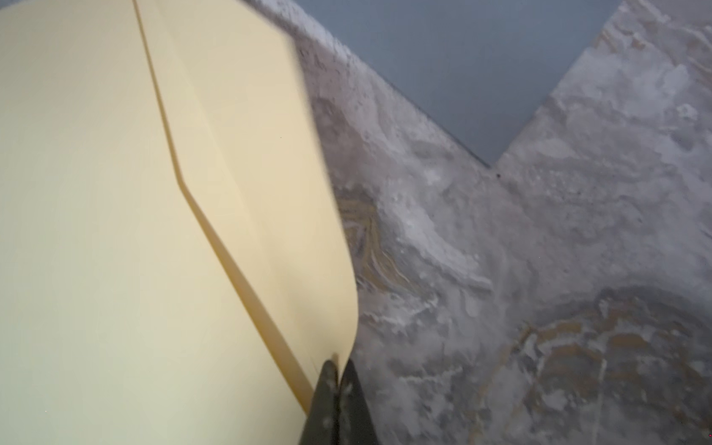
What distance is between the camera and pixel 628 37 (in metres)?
0.140

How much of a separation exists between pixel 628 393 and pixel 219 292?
15.4cm

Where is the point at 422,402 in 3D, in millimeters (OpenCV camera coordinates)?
(24, 60, 105)

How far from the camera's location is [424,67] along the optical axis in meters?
0.130

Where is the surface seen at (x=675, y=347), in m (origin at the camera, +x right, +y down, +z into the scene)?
(0.121, 0.044, 0.116)

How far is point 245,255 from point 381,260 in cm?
5.2

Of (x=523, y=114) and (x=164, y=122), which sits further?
(x=523, y=114)

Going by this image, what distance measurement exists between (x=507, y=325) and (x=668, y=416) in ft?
0.206

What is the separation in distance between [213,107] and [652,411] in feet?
0.649

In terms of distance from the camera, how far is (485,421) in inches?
4.17

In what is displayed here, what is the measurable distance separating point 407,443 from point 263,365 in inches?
2.24

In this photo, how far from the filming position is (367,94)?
12.5cm

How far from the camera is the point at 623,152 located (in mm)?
129

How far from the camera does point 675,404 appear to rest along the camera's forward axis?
112 mm

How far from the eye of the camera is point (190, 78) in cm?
11.3

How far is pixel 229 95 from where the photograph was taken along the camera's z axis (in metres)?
0.114

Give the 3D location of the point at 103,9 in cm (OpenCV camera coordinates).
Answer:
(-11.2, -8.9, 11.7)

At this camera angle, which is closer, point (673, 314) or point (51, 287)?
point (51, 287)

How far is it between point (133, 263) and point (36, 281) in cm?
3.5

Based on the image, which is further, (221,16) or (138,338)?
(221,16)

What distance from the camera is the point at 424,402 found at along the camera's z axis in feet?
0.346
